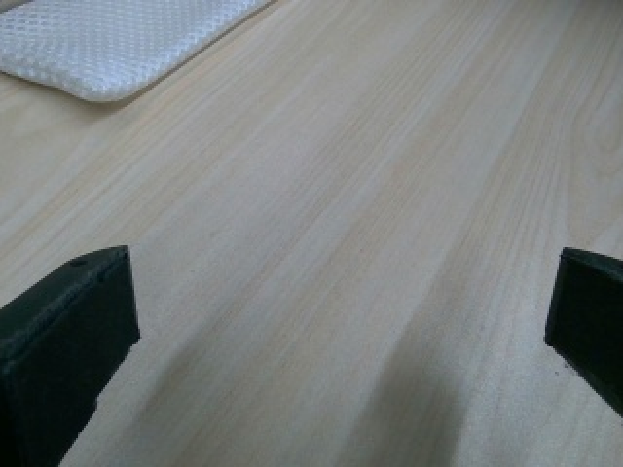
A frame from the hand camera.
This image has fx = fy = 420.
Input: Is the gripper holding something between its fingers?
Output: No, there is nothing between the gripper's fingers.
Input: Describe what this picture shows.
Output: A gripper's two dark fingers are held open over a light wood-grain surface, with a white textured, fabric-like item in the top left corner.
Input: Report the depth difference of the spot at (491, 86) with respect to the spot at (104, 111). (in m) Answer in JSON.
Output: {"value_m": 0.030}
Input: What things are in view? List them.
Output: A wood-grain surface, a white textured item, and two dark gripper fingers.
Input: How much is the distance from the point located at (86, 49) to the spot at (372, 399) in m? Answer in JSON.
Output: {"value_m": 0.162}
Input: Which one is deeper in the image, the spot at (250, 78) or the spot at (36, 123)? Answer in JSON.
Output: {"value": "spot at (250, 78)"}
Input: From the camera's point of view, is the spot at (372, 399) or the spot at (154, 144) farther away? Answer in JSON.
Output: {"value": "spot at (154, 144)"}
